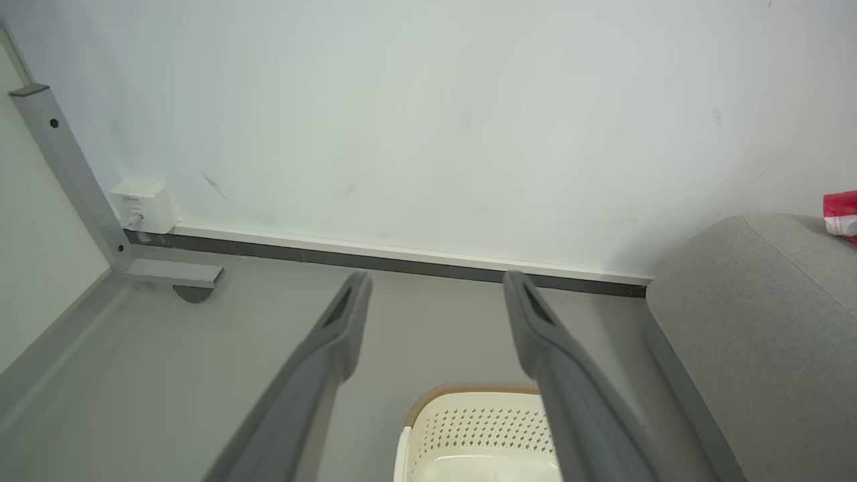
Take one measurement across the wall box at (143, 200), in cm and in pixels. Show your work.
Physical size ≈ 10.5 cm
Opposite edges: (141, 232), (145, 182)
Size in the image = √((145 - 141)² + (232 - 182)²) = 50 px
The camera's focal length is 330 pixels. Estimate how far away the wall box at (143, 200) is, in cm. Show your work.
Depth = focal length × physical size / size in the image = 330 × 10.5 / 50 = 69.3 cm
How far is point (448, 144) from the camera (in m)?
0.60
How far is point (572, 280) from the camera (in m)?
0.80
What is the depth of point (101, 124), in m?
0.58
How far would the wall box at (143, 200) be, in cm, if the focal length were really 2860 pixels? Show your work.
Depth = focal length × physical size / size in the image = 2860 × 10.5 / 50 = 600.6 cm
